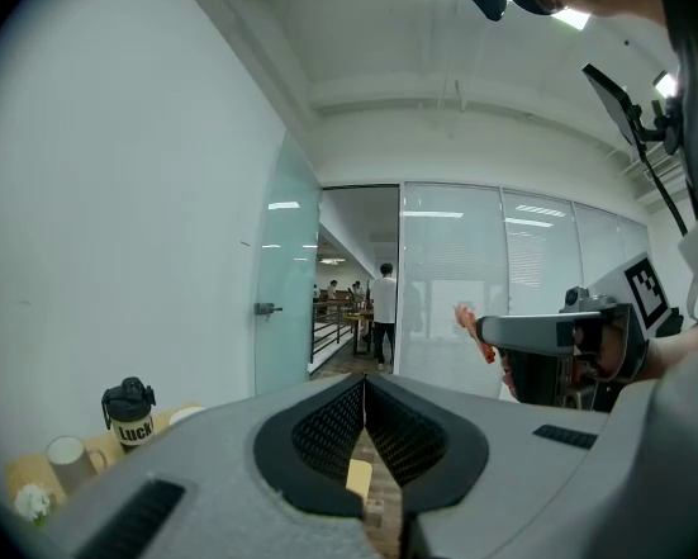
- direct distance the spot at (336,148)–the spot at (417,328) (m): 2.24
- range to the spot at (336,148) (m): 2.07
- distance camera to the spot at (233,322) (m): 1.05
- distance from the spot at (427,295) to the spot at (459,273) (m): 0.39
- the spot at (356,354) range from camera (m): 3.45
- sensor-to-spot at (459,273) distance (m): 1.67
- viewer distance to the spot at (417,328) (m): 1.71
